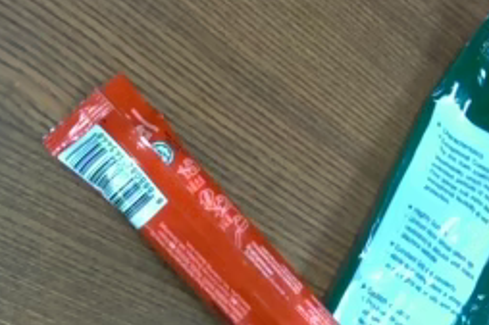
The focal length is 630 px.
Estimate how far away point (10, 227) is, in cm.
18.8
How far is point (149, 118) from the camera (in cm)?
19.6
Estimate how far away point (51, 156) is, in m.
0.190
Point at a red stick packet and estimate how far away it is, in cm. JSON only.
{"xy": [112, 141], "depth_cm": 19.3}
